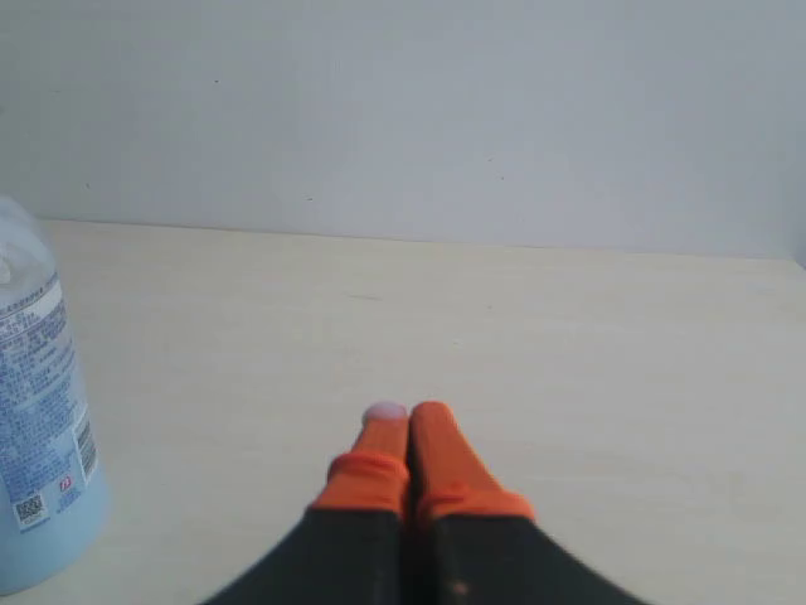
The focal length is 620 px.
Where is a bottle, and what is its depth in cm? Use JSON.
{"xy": [38, 443], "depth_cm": 28.5}
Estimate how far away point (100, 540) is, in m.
0.33
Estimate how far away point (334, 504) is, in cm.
8.2
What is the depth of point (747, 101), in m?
0.60
